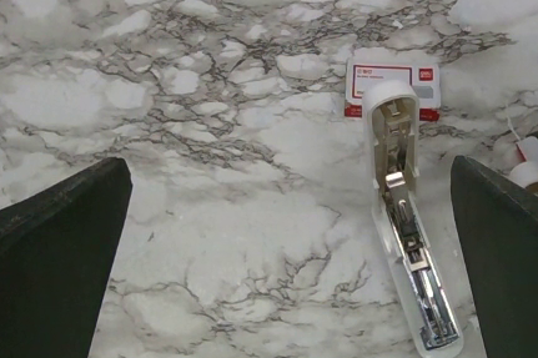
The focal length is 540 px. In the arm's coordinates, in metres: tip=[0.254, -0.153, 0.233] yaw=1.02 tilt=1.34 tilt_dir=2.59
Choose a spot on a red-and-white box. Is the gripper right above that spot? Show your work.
Red-and-white box: pixel (425, 76)
Spot straight below the gripper: (304, 287)
Gap right in the image ≈ 0.087 m
Gap up in the image ≈ 0.143 m
Image right, in the arm's axes = (cos(yaw), sin(yaw)) = (cos(1.02), sin(1.02)) = (0.523, 0.852)
Image up, in the arm's axes = (-sin(yaw), cos(yaw)) = (-0.852, 0.523)
Move = gap right · image right + gap up · image up = 0.087 · (0.523, 0.852) + 0.143 · (-0.852, 0.523) = (-0.076, 0.149) m
Goal = tip + move = (0.254, -0.153) + (-0.076, 0.149) = (0.178, -0.004) m
Length of the move = √((-0.076)² + 0.149²) = 0.167 m
Lined up (within 0.02 m)? 0.167 ≥ 0.02, so no
